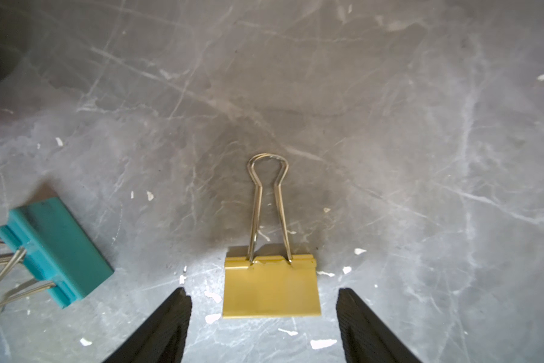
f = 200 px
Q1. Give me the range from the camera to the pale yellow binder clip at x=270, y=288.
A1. It's roughly 11.2 centimetres from the lens.

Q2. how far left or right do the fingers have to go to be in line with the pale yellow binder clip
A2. About 0.5 centimetres to the right.

